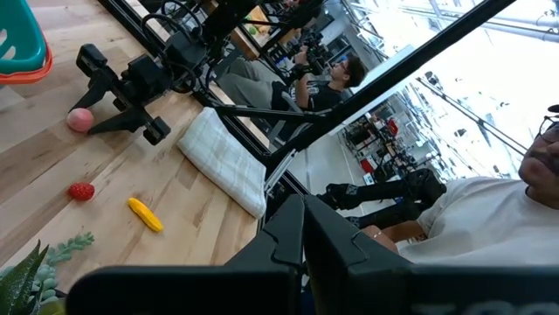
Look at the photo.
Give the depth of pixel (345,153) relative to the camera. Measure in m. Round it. Approximately 5.17 meters.
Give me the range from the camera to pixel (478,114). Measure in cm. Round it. The depth is 430 centimeters.
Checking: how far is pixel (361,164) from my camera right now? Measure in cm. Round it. Close to 507 centimeters.
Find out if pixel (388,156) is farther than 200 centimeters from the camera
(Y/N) Y
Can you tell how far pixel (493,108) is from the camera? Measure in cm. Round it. Roughly 419 centimeters.
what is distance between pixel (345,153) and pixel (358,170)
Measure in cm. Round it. Roughly 38 centimeters in a straight line.
